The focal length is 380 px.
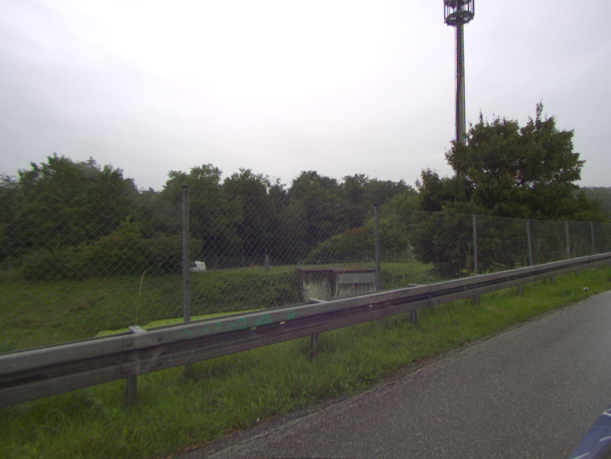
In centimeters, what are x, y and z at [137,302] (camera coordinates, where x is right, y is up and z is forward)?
(-1516, -635, 3456)

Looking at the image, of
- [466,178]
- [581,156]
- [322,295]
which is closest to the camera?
[466,178]

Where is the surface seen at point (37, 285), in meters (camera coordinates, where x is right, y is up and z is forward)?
(-23.25, -4.63, 33.26)

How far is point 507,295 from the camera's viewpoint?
7930mm

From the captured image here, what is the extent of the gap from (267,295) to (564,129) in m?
29.9

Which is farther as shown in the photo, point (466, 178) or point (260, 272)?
point (260, 272)

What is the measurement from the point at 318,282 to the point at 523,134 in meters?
27.2

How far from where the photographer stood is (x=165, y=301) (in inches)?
1406

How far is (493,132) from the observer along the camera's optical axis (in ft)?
54.7

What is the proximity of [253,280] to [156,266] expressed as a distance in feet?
32.8

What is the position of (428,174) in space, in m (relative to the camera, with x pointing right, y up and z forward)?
(5.97, 2.57, 18.29)

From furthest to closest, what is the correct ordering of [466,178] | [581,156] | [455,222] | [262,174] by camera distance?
[262,174], [581,156], [466,178], [455,222]

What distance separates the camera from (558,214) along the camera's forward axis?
14.9 metres

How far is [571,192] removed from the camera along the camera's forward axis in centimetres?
1625

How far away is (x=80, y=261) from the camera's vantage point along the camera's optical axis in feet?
116

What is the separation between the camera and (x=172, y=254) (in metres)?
38.3

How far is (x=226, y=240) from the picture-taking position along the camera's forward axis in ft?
225

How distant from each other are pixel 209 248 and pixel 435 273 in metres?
52.3

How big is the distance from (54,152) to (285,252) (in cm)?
4277

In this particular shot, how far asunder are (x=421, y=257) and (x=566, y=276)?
7.46m

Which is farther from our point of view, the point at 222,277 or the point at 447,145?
the point at 222,277

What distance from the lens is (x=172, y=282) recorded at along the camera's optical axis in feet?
125
